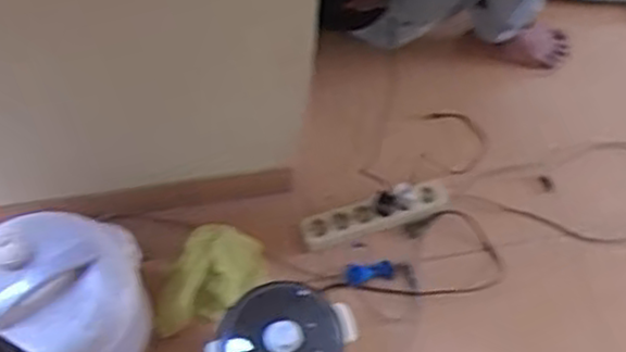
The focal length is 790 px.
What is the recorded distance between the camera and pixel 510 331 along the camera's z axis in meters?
1.429

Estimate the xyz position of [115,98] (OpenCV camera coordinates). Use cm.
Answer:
(-32.6, -13.0, 134.7)

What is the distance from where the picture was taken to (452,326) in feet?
4.664

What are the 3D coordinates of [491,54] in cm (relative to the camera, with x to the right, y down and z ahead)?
(38.0, -25.8, 164.1)

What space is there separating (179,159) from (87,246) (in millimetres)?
377

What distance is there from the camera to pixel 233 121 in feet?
4.782

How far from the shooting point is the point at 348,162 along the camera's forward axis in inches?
60.20

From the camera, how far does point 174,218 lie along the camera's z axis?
1.455 metres

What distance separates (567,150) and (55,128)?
991 millimetres

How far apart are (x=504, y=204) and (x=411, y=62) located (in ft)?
1.153

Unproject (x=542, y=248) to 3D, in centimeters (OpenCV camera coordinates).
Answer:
(44.6, 14.1, 150.3)

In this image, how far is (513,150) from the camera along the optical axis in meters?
1.587

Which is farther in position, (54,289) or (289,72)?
(289,72)

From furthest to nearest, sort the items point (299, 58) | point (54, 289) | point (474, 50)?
point (474, 50) > point (299, 58) > point (54, 289)

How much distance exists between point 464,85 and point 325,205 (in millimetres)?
403

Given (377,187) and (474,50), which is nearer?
(377,187)

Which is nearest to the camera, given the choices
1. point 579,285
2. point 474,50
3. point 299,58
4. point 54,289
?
point 54,289

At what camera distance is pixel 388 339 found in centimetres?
140.2

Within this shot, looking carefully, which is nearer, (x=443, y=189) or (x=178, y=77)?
(x=178, y=77)

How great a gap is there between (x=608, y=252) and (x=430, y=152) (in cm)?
40.0

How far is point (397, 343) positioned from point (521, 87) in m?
0.615

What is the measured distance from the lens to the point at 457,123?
159.0cm

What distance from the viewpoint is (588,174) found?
5.229 ft
